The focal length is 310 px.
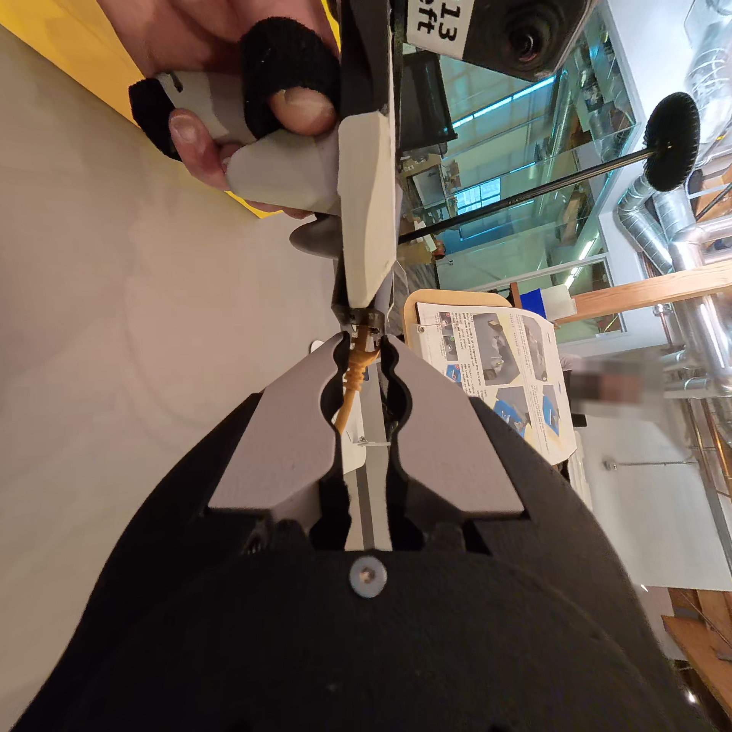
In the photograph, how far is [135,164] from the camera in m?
0.282

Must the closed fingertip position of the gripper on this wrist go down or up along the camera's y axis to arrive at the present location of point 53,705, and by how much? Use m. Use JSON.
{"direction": "down", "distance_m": 0.059}

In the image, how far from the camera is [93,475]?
0.212 meters

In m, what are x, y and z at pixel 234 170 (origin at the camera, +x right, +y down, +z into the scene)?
(-0.046, -0.068, 0.107)

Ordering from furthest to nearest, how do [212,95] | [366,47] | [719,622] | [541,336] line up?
[719,622], [541,336], [212,95], [366,47]

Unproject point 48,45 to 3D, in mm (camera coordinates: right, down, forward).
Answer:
(-228, -231, 221)

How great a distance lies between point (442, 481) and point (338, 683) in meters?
0.039

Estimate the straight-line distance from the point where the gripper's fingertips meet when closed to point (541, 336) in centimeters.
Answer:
57.9

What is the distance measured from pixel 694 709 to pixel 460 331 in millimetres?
491

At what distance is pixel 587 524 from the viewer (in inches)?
2.43

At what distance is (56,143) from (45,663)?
0.342m

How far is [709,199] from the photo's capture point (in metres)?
2.933

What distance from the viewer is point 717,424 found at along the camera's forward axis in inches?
107.00

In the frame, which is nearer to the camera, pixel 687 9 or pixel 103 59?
pixel 103 59

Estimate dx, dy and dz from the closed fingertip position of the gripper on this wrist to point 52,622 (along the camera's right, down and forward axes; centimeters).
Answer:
(-18.5, 16.6, 2.9)

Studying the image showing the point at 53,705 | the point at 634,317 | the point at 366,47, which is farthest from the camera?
the point at 634,317

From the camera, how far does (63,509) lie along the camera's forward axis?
195 mm

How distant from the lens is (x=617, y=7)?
2.625m

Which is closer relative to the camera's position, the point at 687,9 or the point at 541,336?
the point at 541,336

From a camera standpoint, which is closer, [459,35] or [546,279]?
[459,35]

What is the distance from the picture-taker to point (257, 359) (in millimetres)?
384

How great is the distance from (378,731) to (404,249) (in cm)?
438.8

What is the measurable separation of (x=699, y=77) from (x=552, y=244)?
279.1 centimetres

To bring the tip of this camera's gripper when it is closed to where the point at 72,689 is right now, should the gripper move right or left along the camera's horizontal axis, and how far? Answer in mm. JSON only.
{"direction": "left", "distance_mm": 40}

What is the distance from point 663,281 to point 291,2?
3.169m

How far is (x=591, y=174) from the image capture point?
1566 millimetres

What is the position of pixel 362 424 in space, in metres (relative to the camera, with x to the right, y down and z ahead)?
(-0.007, 0.118, 0.620)
